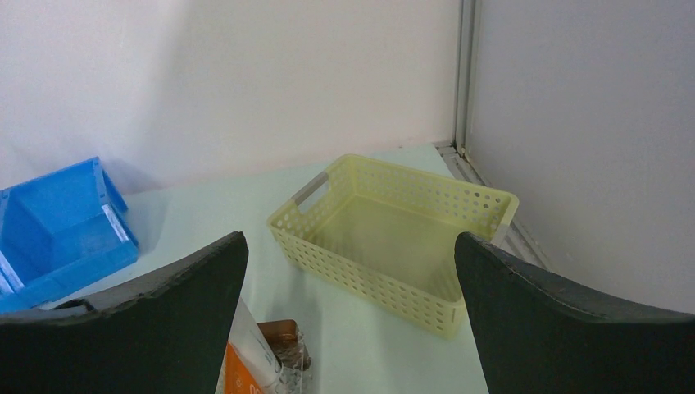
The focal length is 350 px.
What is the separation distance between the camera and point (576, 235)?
0.470 m

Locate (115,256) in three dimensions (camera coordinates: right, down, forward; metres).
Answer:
(-0.373, 0.092, 0.554)

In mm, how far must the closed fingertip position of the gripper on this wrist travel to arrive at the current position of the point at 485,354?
66

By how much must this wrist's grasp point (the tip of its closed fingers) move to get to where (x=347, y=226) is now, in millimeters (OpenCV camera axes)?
(-4, 30, 436)

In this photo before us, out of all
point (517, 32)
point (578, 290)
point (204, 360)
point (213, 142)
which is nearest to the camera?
point (578, 290)

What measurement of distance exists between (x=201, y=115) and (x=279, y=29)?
232mm

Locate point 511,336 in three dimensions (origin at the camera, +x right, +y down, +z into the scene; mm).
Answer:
(45, 38, 98)

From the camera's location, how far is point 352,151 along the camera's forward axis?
2.635 ft

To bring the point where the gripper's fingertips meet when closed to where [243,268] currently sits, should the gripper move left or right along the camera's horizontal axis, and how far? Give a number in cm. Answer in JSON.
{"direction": "left", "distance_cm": 4.4}

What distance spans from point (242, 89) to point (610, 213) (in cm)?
63.0

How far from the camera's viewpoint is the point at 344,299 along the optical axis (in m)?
0.473

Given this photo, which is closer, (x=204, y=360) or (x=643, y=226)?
(x=204, y=360)

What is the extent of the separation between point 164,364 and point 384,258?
17.76 inches

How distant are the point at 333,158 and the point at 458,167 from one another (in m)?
0.276

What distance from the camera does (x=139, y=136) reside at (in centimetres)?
71.9

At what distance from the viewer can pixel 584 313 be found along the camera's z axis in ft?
0.223

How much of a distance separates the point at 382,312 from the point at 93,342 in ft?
1.362

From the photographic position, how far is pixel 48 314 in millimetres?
63

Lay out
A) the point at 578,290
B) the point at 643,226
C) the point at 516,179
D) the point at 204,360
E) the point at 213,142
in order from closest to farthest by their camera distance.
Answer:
the point at 578,290 < the point at 204,360 < the point at 643,226 < the point at 516,179 < the point at 213,142

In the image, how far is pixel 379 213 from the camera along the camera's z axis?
1.979 feet

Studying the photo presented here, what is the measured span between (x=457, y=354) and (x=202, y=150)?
2.072 feet

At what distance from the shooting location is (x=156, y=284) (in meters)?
0.089

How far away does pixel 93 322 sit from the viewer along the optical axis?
62 millimetres

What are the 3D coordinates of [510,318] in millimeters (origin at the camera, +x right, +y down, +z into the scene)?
(45, 33, 98)

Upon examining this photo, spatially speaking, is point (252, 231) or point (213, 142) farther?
point (213, 142)

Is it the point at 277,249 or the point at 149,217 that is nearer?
the point at 277,249

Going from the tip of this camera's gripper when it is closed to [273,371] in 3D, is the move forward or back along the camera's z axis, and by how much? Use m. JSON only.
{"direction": "forward", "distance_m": 0.192}
